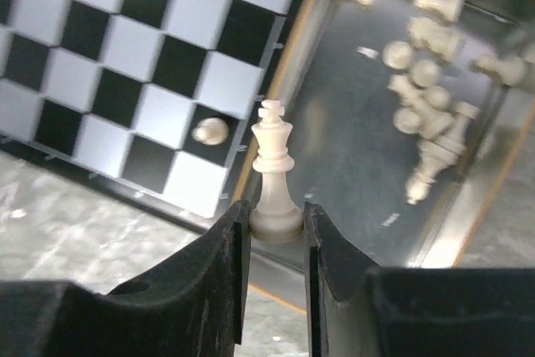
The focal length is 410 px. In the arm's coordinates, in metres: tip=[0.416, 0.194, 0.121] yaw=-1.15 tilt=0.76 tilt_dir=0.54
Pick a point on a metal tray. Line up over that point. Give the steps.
Metal tray: at (356, 157)
Where the gripper would land: (279, 212)
Gap right in the image ≈ 0.030 m
Gap up in the image ≈ 0.008 m
Image right, in the arm's axes = (cos(yaw), sin(yaw)) = (cos(-1.15), sin(-1.15)) = (0.408, -0.913)
Image up, in the arm's axes = (-sin(yaw), cos(yaw)) = (0.913, 0.408)
Move = gap right · image right + gap up · image up = 0.030 · (0.408, -0.913) + 0.008 · (0.913, 0.408) = (0.020, -0.024) m
New position = tip + move = (0.416, 0.194) + (0.020, -0.024) = (0.436, 0.170) m
Distance to move = √(0.020² + (-0.024)²) = 0.031 m
Lined up before the move (within 0.02 m)? 0.031 ≥ 0.02, so no
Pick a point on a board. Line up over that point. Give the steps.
Board: at (115, 30)
Where the gripper would land: (279, 212)
Gap right in the image ≈ -0.114 m
Gap up in the image ≈ 0.085 m
Image right, in the arm's axes = (cos(yaw), sin(yaw)) = (cos(-1.15), sin(-1.15)) = (0.408, -0.913)
Image up, in the arm's axes = (-sin(yaw), cos(yaw)) = (0.913, 0.408)
Move = gap right · image right + gap up · image up = -0.114 · (0.408, -0.913) + 0.085 · (0.913, 0.408) = (0.031, 0.139) m
New position = tip + move = (0.416, 0.194) + (0.031, 0.139) = (0.447, 0.333) m
Distance to move = √(0.031² + 0.139²) = 0.142 m
Lined up before the move (within 0.02 m)? 0.142 ≥ 0.02, so no
